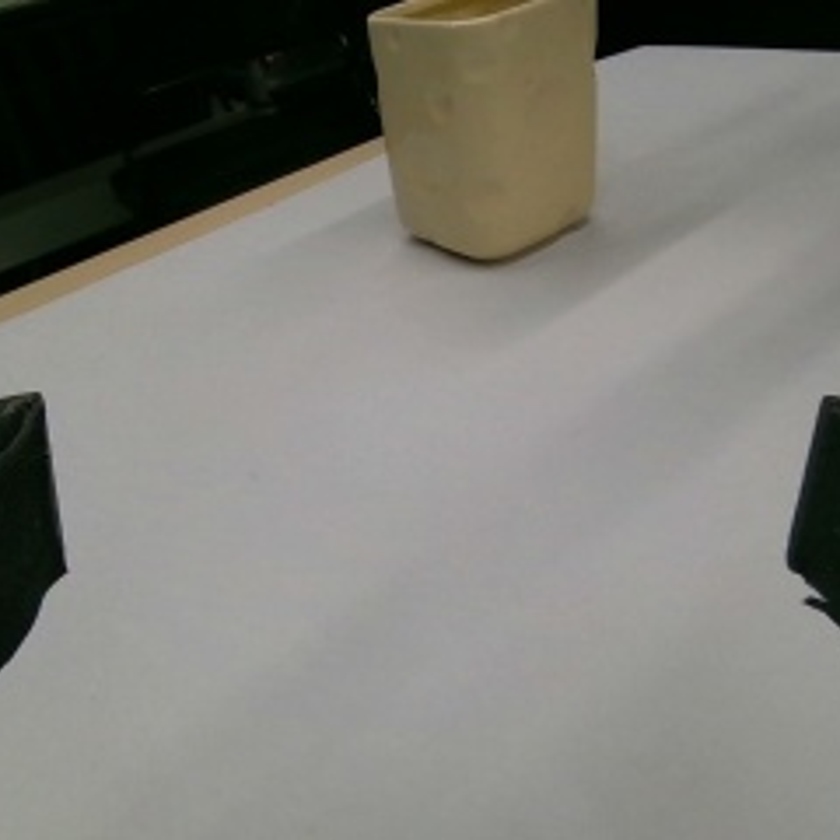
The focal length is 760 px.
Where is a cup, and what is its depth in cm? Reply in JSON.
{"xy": [488, 78], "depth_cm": 31.7}
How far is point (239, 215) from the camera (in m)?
0.51
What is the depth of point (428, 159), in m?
0.36
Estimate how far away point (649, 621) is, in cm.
19.6
